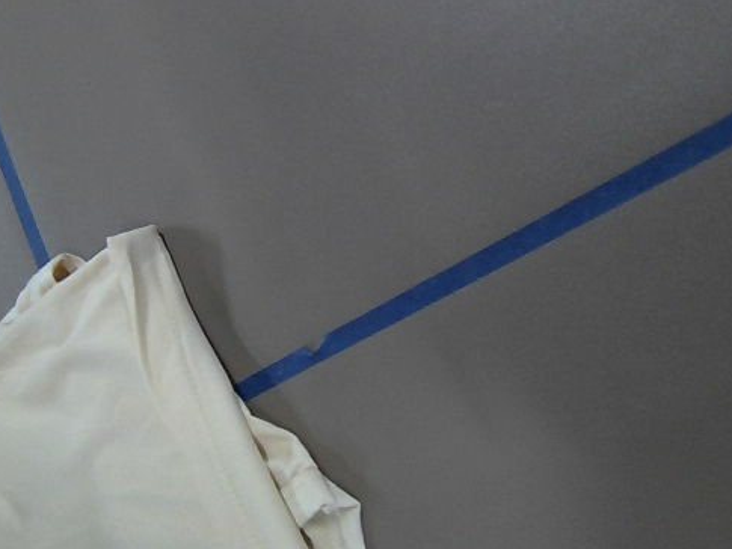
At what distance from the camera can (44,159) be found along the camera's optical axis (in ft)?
1.25

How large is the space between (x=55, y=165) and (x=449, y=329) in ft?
0.78

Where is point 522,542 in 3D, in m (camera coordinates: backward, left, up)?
(-0.273, -0.061, -0.104)

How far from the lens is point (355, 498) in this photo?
30.2 cm

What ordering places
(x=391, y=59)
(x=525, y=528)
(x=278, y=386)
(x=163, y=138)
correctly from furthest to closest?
(x=163, y=138)
(x=278, y=386)
(x=391, y=59)
(x=525, y=528)

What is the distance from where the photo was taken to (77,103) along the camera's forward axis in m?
0.37

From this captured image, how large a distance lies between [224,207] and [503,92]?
13.9 cm

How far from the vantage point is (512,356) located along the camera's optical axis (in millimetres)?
276

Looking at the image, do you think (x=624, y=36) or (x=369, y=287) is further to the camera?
(x=369, y=287)

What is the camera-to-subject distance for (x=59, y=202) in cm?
37.6

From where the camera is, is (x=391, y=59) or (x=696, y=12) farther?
(x=391, y=59)

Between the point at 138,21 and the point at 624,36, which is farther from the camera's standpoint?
the point at 138,21

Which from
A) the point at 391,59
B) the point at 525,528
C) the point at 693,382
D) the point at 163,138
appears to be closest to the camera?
the point at 693,382

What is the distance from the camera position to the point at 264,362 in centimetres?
32.2

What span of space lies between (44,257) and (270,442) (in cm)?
17.4

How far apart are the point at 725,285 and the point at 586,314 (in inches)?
1.84

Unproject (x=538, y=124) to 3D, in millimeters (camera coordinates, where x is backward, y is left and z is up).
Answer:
(-273, -66, 58)

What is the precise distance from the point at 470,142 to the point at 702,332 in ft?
0.36

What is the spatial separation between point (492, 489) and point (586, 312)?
0.08 metres

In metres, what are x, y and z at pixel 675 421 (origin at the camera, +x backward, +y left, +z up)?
(-0.253, -0.110, -0.052)

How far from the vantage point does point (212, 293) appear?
0.34 metres

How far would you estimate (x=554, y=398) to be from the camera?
0.882 ft

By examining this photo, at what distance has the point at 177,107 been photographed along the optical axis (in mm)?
343
